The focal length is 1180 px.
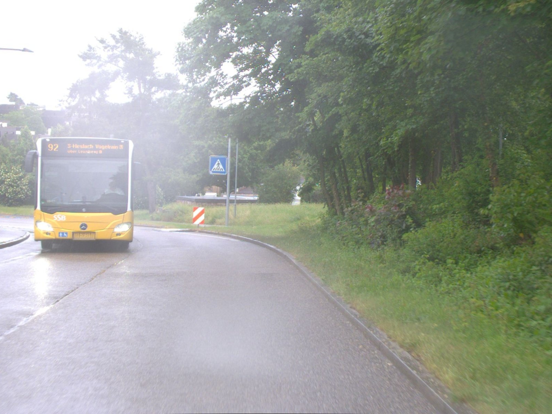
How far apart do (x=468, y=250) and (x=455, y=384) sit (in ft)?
35.4

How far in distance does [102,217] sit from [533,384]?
23.3 metres

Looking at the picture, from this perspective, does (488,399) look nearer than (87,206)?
Yes

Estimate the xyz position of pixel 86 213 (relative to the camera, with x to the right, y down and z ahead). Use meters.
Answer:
(-4.92, 0.17, 30.71)

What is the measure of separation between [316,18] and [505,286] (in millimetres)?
21933

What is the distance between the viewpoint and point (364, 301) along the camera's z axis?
14684 mm

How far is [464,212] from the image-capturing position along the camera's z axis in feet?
79.3

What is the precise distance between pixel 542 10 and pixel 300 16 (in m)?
26.3

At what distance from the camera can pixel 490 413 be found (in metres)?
7.48

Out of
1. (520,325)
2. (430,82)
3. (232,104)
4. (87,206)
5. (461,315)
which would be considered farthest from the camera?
(232,104)

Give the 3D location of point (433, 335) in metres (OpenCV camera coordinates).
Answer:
(1.47, 1.19, 11.11)

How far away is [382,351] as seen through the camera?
36.9 ft

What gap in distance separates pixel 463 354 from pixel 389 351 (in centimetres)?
131

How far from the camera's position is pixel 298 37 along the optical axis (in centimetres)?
3467

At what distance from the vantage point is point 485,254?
63.1 ft

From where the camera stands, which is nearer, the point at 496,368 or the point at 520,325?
the point at 496,368

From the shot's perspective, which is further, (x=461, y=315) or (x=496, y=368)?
(x=461, y=315)

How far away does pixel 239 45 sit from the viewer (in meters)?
34.4

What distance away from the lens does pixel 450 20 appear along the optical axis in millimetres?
13336

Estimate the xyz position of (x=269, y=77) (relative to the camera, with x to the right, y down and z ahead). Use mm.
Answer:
(-225, -4504, 41393)

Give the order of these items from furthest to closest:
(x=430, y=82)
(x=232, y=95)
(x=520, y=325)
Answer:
1. (x=232, y=95)
2. (x=430, y=82)
3. (x=520, y=325)

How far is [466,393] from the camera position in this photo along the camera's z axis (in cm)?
824

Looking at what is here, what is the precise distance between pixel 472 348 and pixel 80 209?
21.7 metres
